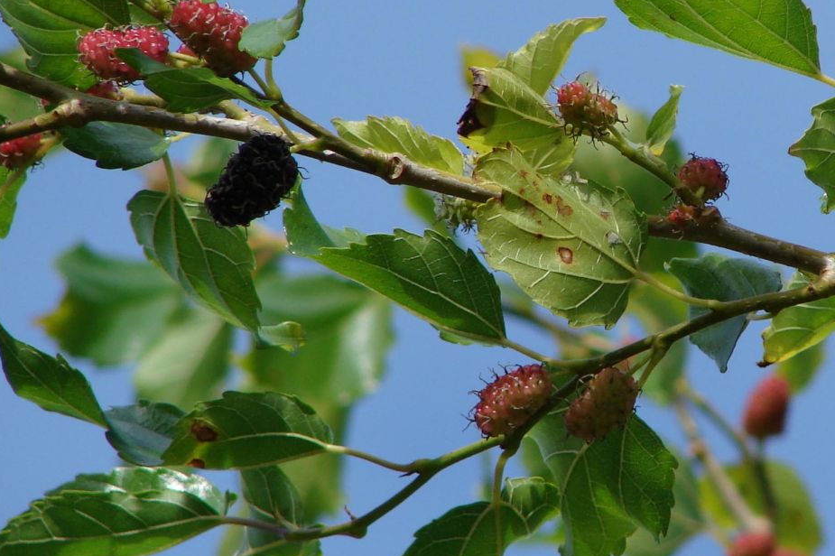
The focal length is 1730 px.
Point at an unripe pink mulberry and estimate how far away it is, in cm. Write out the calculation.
Position in the image: (213, 34)
Endpoints: (179, 2), (249, 69)
Apparent size = √((249 - 179)² + (69 - 2)²) = 97 px
True size ≈ 1.9 cm
Distance from the camera = focal length × true size / apparent size = 1730 × 1.9 / 97 = 33.9 cm
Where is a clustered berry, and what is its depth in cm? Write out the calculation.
Position in the image: (253, 181)
Endpoints: (215, 220), (286, 143)
Apparent size = √((286 - 215)² + (220 - 143)²) = 105 px
True size ≈ 2.0 cm
Distance from the camera = focal length × true size / apparent size = 1730 × 2.0 / 105 = 33.0 cm
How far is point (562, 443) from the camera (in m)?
0.342
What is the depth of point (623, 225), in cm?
33.6
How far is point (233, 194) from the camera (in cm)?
33.2
